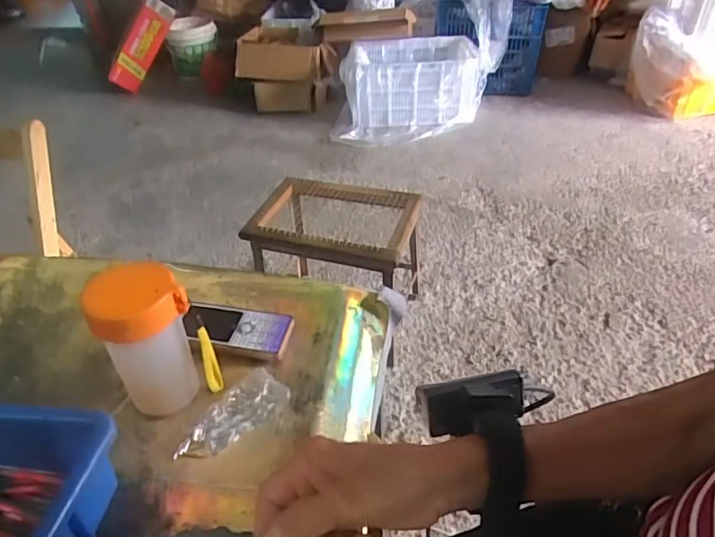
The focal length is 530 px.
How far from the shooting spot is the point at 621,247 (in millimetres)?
1508

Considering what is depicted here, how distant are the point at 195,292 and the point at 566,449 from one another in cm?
42.6

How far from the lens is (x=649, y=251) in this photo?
4.842 feet

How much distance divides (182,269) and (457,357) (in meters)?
0.775

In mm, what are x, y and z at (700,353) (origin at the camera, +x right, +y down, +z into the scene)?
(766, 189, 1195)

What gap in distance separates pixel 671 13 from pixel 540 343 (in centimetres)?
148.4

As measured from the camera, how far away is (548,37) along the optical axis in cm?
234.0

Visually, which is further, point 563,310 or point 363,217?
point 363,217

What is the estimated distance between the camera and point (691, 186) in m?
1.731

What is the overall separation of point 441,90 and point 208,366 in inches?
73.88

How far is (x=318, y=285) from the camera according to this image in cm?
59.1

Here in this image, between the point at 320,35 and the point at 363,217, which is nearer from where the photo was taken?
the point at 363,217

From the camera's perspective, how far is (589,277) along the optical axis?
1.415 metres

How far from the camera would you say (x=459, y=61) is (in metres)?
2.080

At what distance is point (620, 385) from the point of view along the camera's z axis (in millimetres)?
1142

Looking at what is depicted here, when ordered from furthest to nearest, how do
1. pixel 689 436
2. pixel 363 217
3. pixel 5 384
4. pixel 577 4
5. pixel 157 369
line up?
pixel 577 4, pixel 363 217, pixel 5 384, pixel 157 369, pixel 689 436

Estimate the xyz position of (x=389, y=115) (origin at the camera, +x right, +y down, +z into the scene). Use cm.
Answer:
(12.8, -62.8, 217.4)

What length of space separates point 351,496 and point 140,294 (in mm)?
225

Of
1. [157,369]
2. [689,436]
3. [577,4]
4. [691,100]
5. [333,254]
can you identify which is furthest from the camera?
[577,4]

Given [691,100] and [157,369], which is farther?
[691,100]

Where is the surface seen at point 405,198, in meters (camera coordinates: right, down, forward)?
(0.107, -0.157, 1.190)

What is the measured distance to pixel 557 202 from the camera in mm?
1706

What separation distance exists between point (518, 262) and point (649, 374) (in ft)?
1.482
